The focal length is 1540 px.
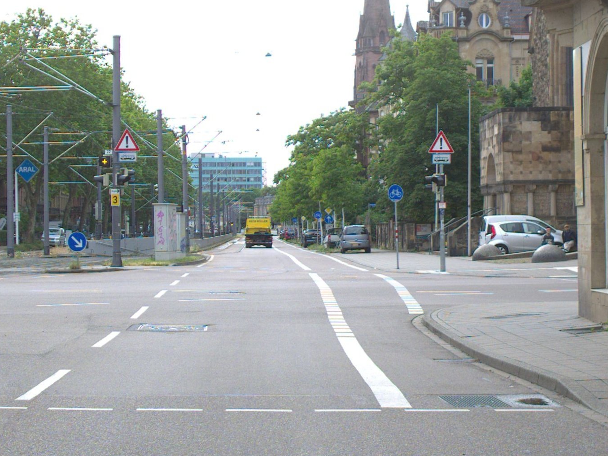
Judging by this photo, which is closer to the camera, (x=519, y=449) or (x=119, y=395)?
(x=519, y=449)

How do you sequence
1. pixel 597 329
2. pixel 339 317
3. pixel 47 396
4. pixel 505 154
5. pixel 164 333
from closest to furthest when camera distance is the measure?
pixel 47 396 < pixel 597 329 < pixel 164 333 < pixel 339 317 < pixel 505 154

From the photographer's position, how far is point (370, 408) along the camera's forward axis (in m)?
12.6

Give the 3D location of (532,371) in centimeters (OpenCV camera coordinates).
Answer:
(231, 145, 1560)

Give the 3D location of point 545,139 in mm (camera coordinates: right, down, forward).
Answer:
(11284, -4126, 72172)

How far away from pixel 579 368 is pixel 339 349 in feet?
15.5

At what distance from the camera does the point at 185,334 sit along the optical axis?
2153cm

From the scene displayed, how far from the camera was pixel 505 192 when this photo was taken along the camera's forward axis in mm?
77495

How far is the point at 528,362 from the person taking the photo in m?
16.5

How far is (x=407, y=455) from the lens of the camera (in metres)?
9.90

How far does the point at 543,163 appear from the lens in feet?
237

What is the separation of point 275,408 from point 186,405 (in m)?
0.75

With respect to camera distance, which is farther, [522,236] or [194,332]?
[522,236]

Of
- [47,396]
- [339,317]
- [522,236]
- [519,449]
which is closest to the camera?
[519,449]

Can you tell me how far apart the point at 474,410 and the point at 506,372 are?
13.6 ft

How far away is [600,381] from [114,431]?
15.6 feet

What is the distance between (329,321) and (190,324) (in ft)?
7.74

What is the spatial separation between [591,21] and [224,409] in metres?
11.4

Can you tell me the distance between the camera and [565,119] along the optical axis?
2844 inches

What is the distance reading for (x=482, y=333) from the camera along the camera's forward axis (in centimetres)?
2116

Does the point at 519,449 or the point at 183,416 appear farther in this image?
the point at 183,416

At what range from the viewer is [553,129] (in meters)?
72.2

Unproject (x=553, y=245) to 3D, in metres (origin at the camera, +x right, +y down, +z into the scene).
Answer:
(10.35, 0.73, 64.19)
